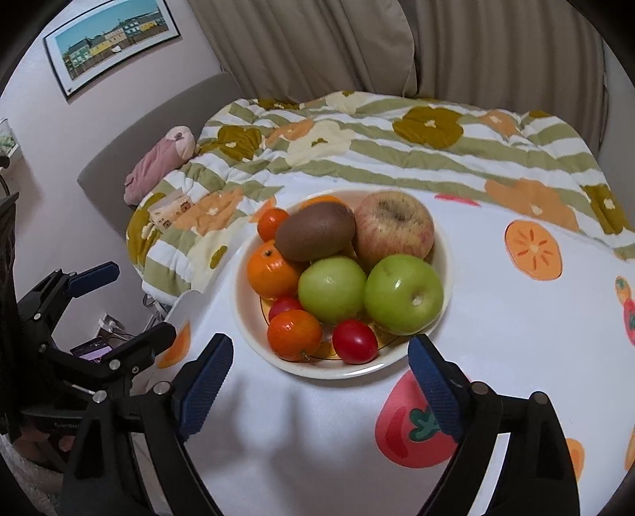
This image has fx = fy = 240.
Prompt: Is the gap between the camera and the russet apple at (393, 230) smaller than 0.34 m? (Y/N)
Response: Y

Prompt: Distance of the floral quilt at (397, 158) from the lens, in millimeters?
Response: 633 mm

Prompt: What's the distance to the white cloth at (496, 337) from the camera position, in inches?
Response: 6.2 in

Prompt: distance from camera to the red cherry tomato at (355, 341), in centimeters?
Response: 15.2 cm

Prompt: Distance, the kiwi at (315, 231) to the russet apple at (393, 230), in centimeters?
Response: 5.6 cm

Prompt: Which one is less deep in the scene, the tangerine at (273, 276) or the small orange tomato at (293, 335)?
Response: the small orange tomato

